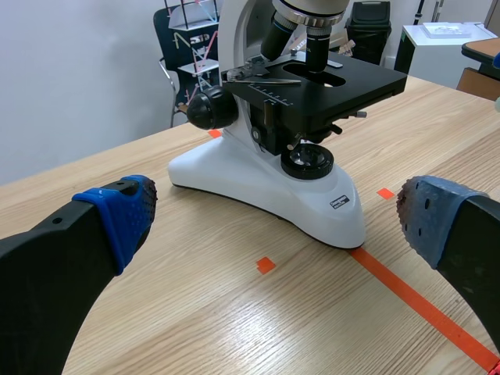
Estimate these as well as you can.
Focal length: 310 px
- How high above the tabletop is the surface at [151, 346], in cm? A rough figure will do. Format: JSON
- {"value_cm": 0}
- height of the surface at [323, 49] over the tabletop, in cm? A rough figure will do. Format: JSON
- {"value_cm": 21}
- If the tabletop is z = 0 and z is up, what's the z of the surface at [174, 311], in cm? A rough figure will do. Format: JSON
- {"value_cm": 0}
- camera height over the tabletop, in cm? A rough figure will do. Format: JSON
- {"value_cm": 30}
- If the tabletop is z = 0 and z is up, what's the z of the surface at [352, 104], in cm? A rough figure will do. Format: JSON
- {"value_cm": 18}
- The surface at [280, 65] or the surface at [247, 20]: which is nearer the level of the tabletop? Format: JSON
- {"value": "surface at [280, 65]"}
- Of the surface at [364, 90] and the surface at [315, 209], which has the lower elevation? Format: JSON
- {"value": "surface at [315, 209]"}
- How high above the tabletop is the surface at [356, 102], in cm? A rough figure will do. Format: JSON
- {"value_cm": 18}
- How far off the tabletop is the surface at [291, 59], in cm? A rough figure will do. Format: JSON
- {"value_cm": 19}
